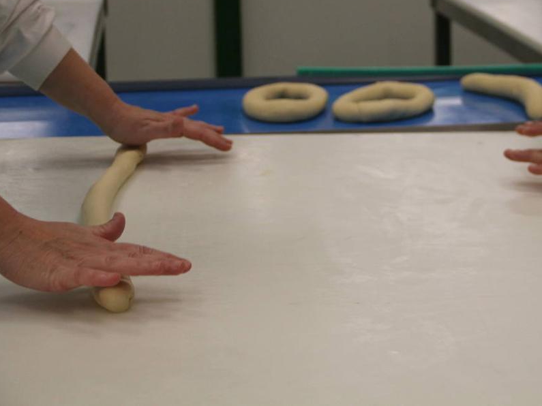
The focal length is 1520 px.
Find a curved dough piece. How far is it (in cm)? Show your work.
Location: (103, 213)
Endpoints: (108, 309), (121, 146)
Apparent span = √((121 - 108)² + (309 - 146)²) = 164 px
Actual span ≈ 17.8 cm
Depth = focal length · actual span / apparent span = 1520 · 17.8 / 164 = 165.0 cm
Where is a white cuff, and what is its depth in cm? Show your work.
Location: (42, 58)
Endpoints: (22, 80), (63, 34)
Apparent span = √((63 - 22)² + (80 - 34)²) = 62 px
Actual span ≈ 7.3 cm
Depth = focal length · actual span / apparent span = 1520 · 7.3 / 62 = 179.0 cm
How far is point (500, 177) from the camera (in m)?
1.788
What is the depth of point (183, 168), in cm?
181.9
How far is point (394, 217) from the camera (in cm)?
166.3
